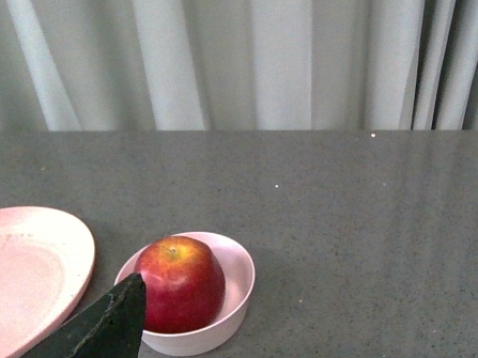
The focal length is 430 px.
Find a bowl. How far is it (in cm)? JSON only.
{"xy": [235, 260], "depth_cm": 39.9}
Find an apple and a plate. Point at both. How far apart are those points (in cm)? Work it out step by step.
Apple: at (181, 270), depth ≈ 33.6 cm
Plate: at (19, 262), depth ≈ 44.5 cm
Gap in the image plane ≈ 19.8 cm
Depth gap = 44.5 − 33.6 = 10.9 cm
Distance = √(gap in the image plane² + depth gap²) = √(19.8² + 10.9²) = 22.6 cm
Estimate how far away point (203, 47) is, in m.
0.668
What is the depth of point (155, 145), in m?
0.679
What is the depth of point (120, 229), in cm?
49.9
